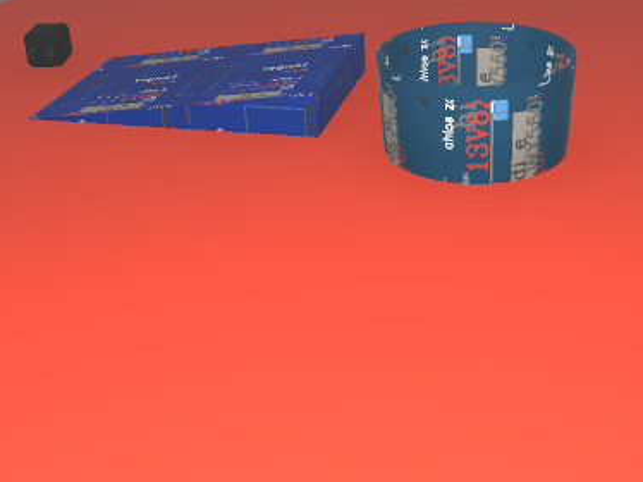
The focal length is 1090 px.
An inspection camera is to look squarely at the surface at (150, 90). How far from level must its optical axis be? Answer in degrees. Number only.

82

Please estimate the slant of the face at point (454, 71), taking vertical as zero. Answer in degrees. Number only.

3

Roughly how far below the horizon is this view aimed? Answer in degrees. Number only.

29

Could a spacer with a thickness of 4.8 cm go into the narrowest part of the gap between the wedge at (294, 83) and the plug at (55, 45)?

No

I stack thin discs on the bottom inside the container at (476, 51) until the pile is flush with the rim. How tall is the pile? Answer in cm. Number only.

5.8

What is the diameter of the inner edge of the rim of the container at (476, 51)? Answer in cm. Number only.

11.6

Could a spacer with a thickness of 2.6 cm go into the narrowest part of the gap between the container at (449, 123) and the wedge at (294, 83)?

Yes

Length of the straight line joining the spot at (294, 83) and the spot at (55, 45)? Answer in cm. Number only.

22.3

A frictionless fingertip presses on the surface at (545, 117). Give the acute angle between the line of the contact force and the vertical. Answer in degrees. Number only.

87

